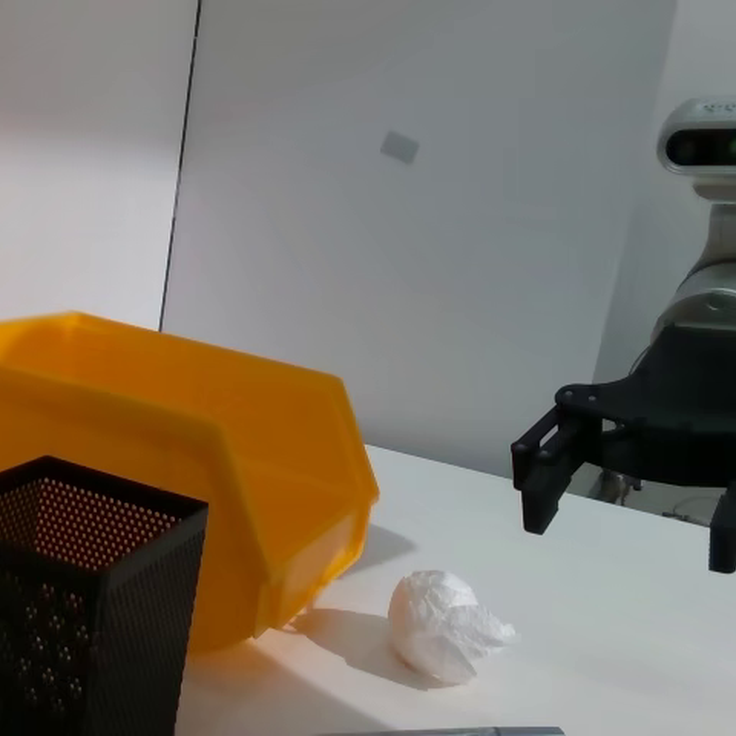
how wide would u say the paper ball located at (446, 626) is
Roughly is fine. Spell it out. five centimetres
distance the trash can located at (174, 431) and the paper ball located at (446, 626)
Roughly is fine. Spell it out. sixteen centimetres
